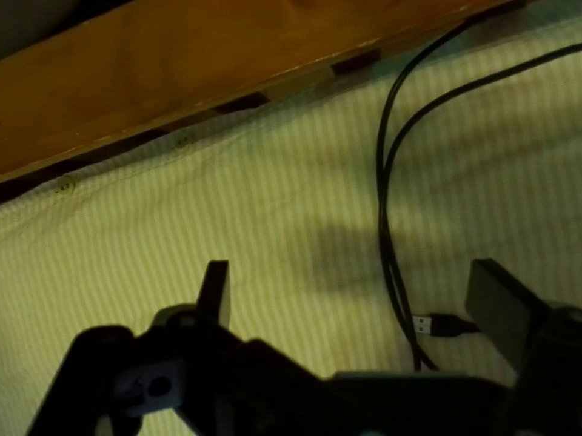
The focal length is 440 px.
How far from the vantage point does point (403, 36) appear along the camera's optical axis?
210 mm

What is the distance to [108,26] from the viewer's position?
0.236 m

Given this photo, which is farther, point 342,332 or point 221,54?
point 342,332

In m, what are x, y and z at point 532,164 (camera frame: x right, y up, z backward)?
(0.150, 0.033, -0.286)

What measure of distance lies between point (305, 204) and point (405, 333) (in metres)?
0.113

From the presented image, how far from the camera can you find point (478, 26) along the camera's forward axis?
0.955 feet

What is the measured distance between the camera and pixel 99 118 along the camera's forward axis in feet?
0.796

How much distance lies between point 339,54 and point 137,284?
24.8 cm

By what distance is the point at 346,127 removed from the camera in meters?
0.311

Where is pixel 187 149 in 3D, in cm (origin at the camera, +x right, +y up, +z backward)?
(-8.1, 5.3, -34.4)

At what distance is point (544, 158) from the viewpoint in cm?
28.4

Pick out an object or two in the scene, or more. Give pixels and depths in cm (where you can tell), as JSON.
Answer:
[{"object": "USB plug", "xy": [444, 325], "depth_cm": 30.5}, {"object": "cable", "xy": [384, 224]}]

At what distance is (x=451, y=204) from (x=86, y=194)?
0.931ft

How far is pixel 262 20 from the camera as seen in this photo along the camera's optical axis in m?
0.218

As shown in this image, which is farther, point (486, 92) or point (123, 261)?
point (123, 261)

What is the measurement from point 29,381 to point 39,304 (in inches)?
3.05

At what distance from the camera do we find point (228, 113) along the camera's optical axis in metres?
0.336

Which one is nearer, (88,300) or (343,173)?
(343,173)
